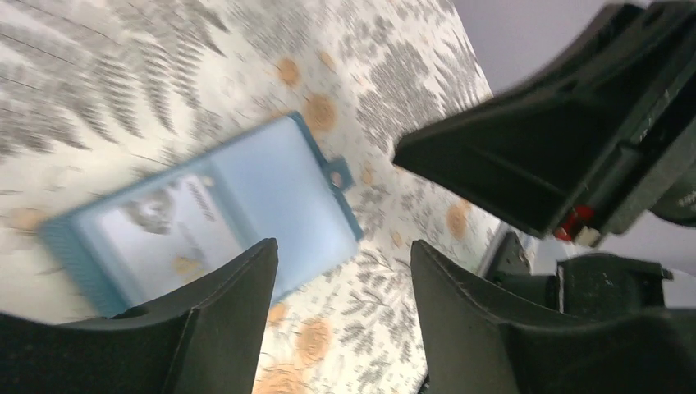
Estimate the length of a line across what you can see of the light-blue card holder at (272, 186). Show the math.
Real size: about 17.9 cm
Opposite edges: (85, 295), (352, 177)
Size in pixels = sqrt((352 - 85)^2 + (295 - 177)^2) = 292 px
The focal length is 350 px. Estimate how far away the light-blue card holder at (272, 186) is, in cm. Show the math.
Distance = focal length * real size / size in pixels = 350 * 17.9 / 292 = 21.5 cm
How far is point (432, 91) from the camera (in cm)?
40.6
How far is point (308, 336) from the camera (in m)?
0.240
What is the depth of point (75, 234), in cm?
16.3
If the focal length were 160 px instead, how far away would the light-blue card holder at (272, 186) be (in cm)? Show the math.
Distance = focal length * real size / size in pixels = 160 * 17.9 / 292 = 9.8 cm
